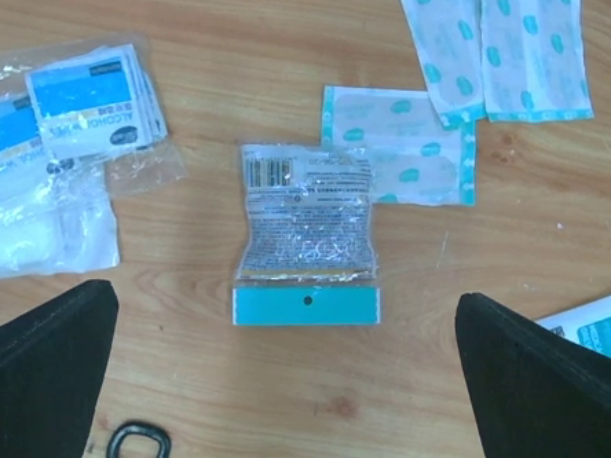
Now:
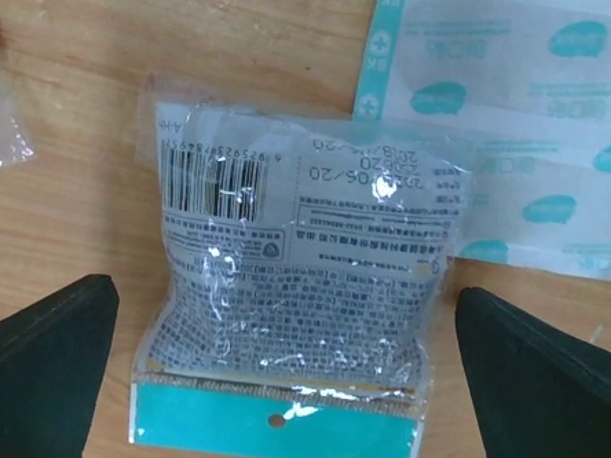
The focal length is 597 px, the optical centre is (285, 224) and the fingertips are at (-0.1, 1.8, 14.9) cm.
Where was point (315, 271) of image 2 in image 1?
[317, 207]
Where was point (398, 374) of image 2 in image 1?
[362, 258]
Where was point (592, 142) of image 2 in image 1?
[417, 144]
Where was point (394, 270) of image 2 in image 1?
[350, 201]
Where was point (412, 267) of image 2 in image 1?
[357, 198]
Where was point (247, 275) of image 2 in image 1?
[288, 211]
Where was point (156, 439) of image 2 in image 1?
[247, 321]
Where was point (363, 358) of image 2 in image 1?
[345, 249]
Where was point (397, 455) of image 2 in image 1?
[370, 311]
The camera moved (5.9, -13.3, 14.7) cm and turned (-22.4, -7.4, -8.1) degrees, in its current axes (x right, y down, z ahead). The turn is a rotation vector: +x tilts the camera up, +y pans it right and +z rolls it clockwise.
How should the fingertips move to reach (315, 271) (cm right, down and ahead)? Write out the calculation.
Same point in image 1: (317, 207)
Lens distortion: small
With the camera's turn undone = (317, 207) rotated by (22.4, 7.4, 8.1) degrees = (423, -33)
Parallax in y = -33 - 271 = -304 px
Pixels from centre = -33 - 224 = -257 px
Depth = (focal length · move down - pixels from centre · move ahead) / parallax = (597 · (-13.3) - (-257) · 14.7) / (-304) = (-7940.1 - (-3777.9)) / (-304) = -4162.2 / (-304) = 13.7 cm
Right of the camera = (x - centre x) · depth / focal length = (315 - 285) · 13.7 / 597 = 0.7 cm
Down from the camera = (y - centre y) · depth / focal length = (271 - 224) · 13.7 / 597 = 1.1 cm
From the fingertips = (right, down, depth) - fingertips = (0.7, 1.1, 13.7) - (-0.1, 1.8, 14.9) = (0.8, -0.7, -1.2) cm
Between the fingers? maybe
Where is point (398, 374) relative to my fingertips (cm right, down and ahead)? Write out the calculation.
Same point in image 1: (362, 258)
Lens distortion: small
With the camera's turn undone = (362, 258) rotated by (22.4, 7.4, 8.1) degrees = (461, 33)
Parallax in y = 33 - 374 = -341 px
Pixels from centre = 33 - 224 = -191 px
Depth = (focal length · move down - pixels from centre · move ahead) / parallax = (597 · (-13.3) - (-191) · 14.7) / (-341) = (-7940.1 - (-2807.7)) / (-341) = -5132.4 / (-341) = 15.1 cm
Right of the camera = (x - centre x) · depth / focal length = (398 - 285) · 15.1 / 597 = 2.9 cm
Down from the camera = (y - centre y) · depth / focal length = (374 - 224) · 15.1 / 597 = 3.8 cm
From the fingertips = (right, down, depth) - fingertips = (2.9, 3.8, 15.1) - (-0.1, 1.8, 14.9) = (3.0, 2.0, 0.2) cm
Between the fingers? maybe
